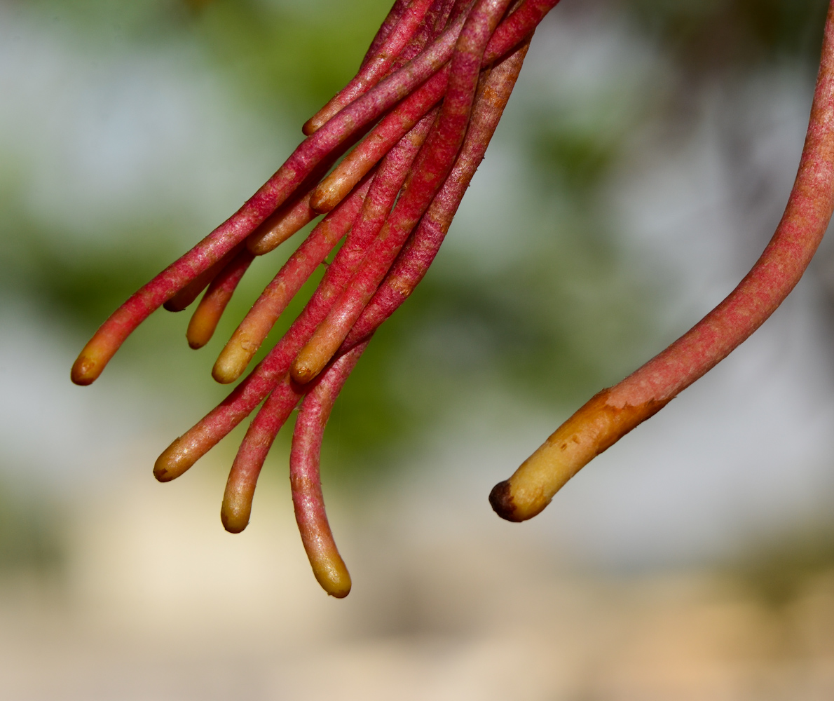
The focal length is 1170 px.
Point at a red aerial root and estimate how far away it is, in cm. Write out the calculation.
Position in the image: (312, 477)
Opposite edges: (322, 373), (322, 587)
Size in pixels = 587 - 373 = 214 px
Physical size ≈ 2.1 cm
Distance from the camera = focal length * physical size / size in pixels = 1170 * 2.1 / 214 = 11.5 cm
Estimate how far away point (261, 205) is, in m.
0.11
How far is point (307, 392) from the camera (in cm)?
11.7
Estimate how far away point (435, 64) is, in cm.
10.3
